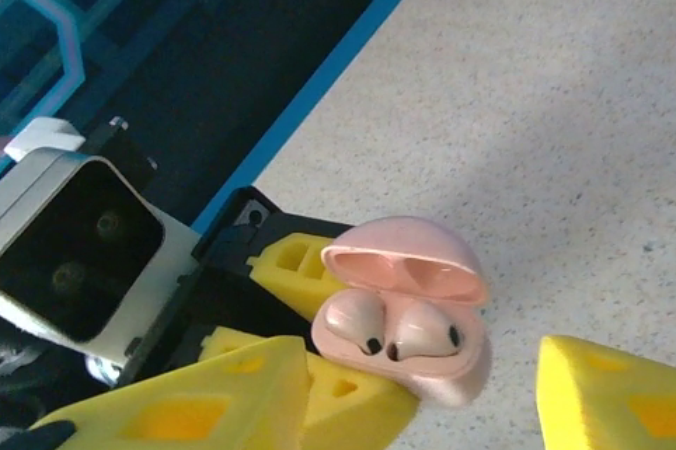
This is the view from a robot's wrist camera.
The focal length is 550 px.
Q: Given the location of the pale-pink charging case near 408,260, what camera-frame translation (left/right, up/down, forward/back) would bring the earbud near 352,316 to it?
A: 1.4 centimeters to the right, 1.5 centimeters up, 0.0 centimeters forward.
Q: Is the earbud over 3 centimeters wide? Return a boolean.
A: False
